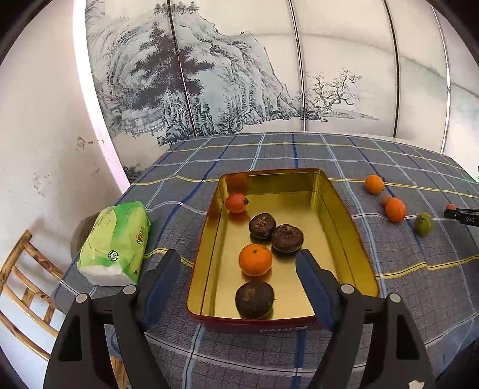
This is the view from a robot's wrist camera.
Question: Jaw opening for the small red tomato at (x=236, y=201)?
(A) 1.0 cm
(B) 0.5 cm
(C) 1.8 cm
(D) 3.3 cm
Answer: (D)

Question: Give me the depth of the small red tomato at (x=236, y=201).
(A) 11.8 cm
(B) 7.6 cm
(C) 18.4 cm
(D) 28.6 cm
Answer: (D)

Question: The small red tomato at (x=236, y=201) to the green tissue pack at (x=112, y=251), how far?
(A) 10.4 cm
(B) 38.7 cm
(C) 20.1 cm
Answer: (C)

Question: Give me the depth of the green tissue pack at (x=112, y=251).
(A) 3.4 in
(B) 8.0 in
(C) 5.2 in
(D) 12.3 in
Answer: (B)

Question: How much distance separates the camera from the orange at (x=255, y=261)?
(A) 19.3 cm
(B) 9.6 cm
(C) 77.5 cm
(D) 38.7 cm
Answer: (A)

